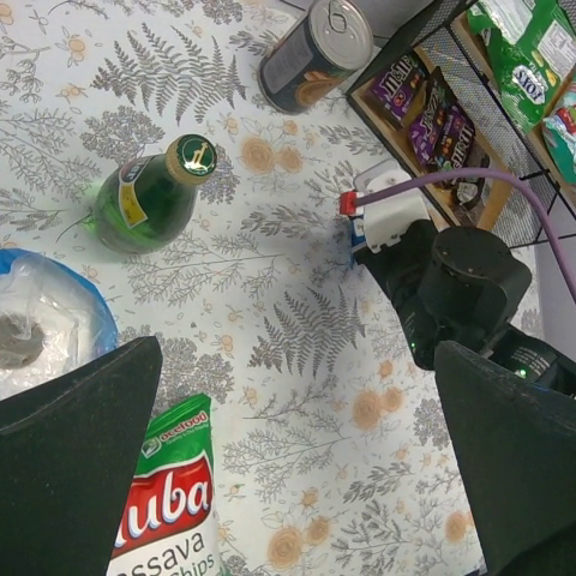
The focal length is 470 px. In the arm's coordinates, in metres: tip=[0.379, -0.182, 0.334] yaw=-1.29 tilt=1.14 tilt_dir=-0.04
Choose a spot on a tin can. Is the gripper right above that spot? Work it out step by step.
Tin can: pixel (327, 47)
Where the gripper would land: (97, 362)
Offset right in the picture ≈ 0.154 m
Offset up in the picture ≈ 0.288 m
Picture right, in the arm's axes = (cos(yaw), sin(yaw)) = (cos(-1.29), sin(-1.29)) = (0.277, -0.961)
Picture up, in the arm's axes = (-sin(yaw), cos(yaw)) = (0.961, 0.277)
Move = offset right × picture right + offset up × picture up = 0.154 × (0.277, -0.961) + 0.288 × (0.961, 0.277) = (0.319, -0.068) m
New position = tip + move = (0.379, -0.182) + (0.319, -0.068) = (0.698, -0.250) m
Distance to move = √(0.319² + (-0.068)²) = 0.326 m
Lined up (within 0.02 m)? 0.326 ≥ 0.02, so no
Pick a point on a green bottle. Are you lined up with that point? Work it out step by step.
Green bottle: pixel (145, 203)
Where the gripper would land: (97, 362)
Offset right in the picture ≈ -0.001 m
Offset up in the picture ≈ 0.103 m
Picture right, in the arm's axes = (cos(yaw), sin(yaw)) = (cos(-1.29), sin(-1.29)) = (0.277, -0.961)
Picture up, in the arm's axes = (-sin(yaw), cos(yaw)) = (0.961, 0.277)
Move = offset right × picture right + offset up × picture up = -0.001 × (0.277, -0.961) + 0.103 × (0.961, 0.277) = (0.099, 0.029) m
New position = tip + move = (0.379, -0.182) + (0.099, 0.029) = (0.478, -0.153) m
Distance to move = √(0.099² + 0.029²) = 0.103 m
Lined up (within 0.02 m)? 0.103 ≥ 0.02, so no
